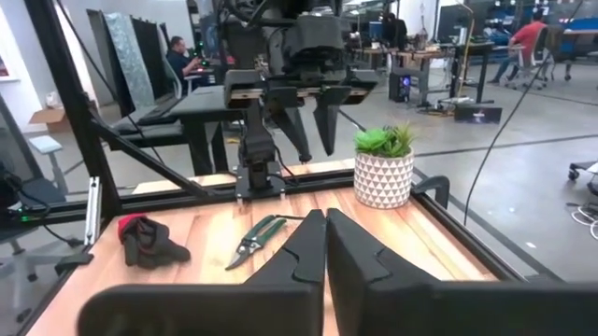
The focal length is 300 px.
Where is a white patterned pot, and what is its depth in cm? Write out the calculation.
Pixel: (383, 173)
Endpoints: (354, 179), (411, 179)
Apparent span = 411 - 354 = 57 px
True span ≈ 12.6 cm
Distance from the camera = focal length · true span / apparent span = 300 · 12.6 / 57 = 66.3 cm
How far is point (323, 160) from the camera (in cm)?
329.5
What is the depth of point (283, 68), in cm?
34.1
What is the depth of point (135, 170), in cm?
315.2
